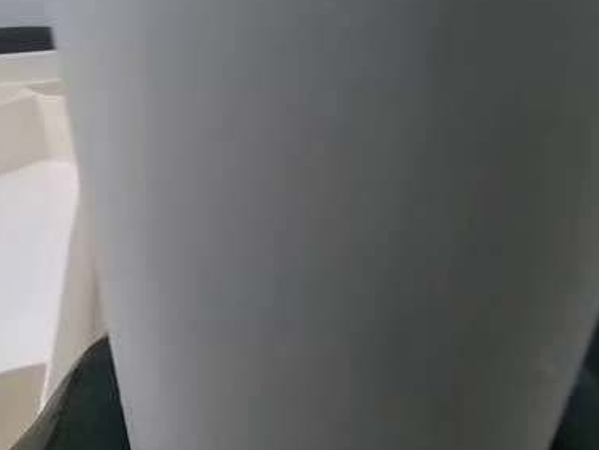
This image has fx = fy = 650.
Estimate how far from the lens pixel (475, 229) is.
Roughly 0.050 m
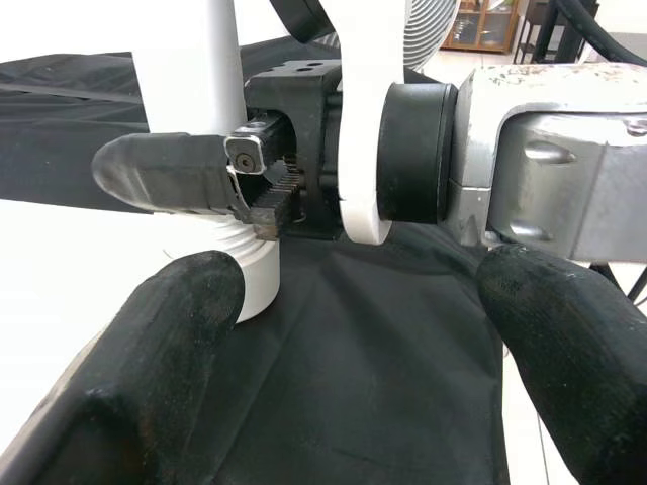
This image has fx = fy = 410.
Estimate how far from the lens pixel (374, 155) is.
Roughly 0.105 m
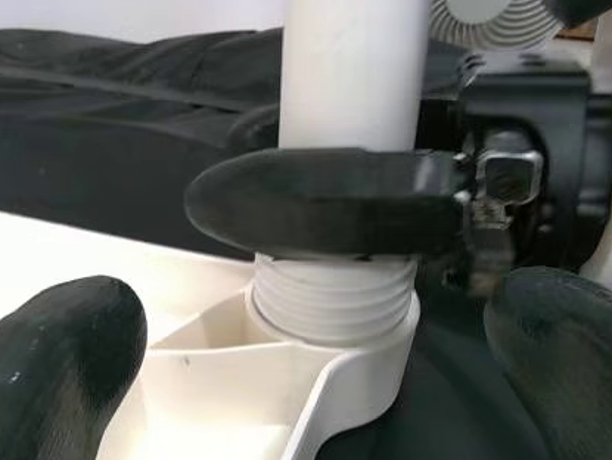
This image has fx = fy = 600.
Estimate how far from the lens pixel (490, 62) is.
Roughly 0.145 m
